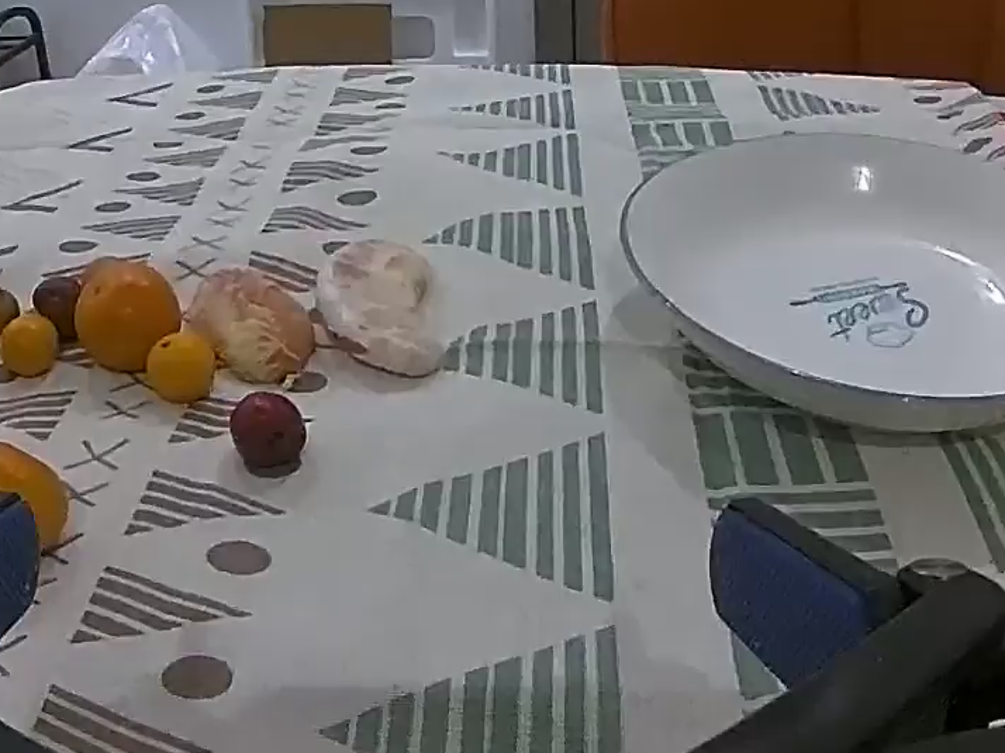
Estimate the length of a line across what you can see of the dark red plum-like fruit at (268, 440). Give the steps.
Actual span ≈ 2.8 cm
Endpoints: (268, 391), (268, 477)
Span in the image = 477 - 391 = 86 px
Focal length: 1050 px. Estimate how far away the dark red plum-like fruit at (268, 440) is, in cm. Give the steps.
Depth = focal length * actual span / span in the image = 1050 * 2.8 / 86 = 34.2 cm
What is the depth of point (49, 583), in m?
0.293
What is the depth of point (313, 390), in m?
0.378
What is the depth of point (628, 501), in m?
0.308
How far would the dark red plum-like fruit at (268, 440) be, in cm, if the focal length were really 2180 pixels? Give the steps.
Depth = focal length * actual span / span in the image = 2180 * 2.8 / 86 = 71.0 cm
